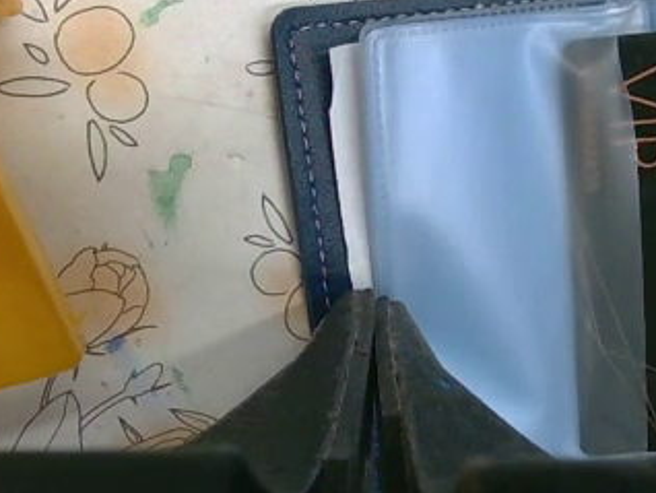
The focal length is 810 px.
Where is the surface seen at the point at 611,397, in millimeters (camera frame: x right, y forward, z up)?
(58, 162, -31)

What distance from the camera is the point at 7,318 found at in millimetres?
96

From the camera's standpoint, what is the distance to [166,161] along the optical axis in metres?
0.142

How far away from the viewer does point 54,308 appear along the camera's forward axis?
0.099m

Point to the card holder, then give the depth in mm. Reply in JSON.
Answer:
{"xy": [300, 130], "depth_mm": 145}

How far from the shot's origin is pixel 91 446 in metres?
0.147

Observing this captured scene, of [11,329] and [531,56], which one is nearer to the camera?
[11,329]

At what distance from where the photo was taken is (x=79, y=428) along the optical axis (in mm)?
146

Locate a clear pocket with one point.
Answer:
(481, 234)

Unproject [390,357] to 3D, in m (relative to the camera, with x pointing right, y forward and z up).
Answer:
(0.009, 0.109, -0.015)

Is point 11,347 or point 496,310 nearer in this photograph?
point 11,347

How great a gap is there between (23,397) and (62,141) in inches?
1.75

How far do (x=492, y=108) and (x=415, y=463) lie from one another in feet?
0.296

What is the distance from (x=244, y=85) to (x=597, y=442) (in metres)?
0.101

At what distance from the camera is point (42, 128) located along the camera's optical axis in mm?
137

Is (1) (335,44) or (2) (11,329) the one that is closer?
(2) (11,329)

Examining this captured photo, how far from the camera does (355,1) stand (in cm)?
14.5

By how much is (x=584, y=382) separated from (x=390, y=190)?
0.057 meters

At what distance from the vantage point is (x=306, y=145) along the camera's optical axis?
146 millimetres
